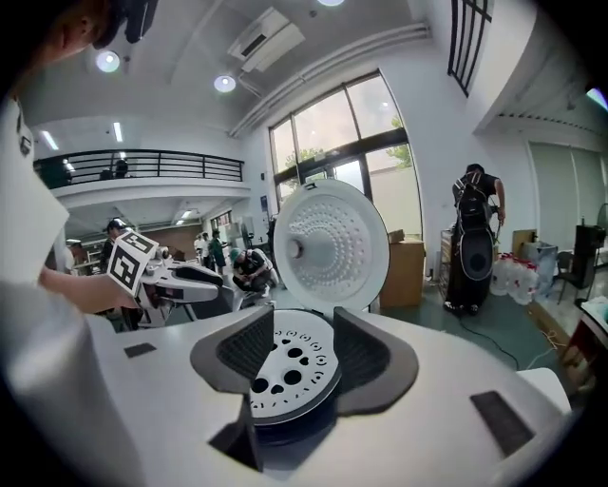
distance the surface at 243,198 to the surface at 203,277	17 feet
estimated 3D distance, the open lid located at 332,244 to the surface at 197,167	17 feet
estimated 3D distance, the surface at 403,302 to the surface at 287,191	13 feet
the surface at 287,191 camera range	13 feet
the surface at 197,167 z distance from camera	11 feet
depth to the surface at 243,198	15 feet
camera-to-surface at 265,146 distance	13 feet
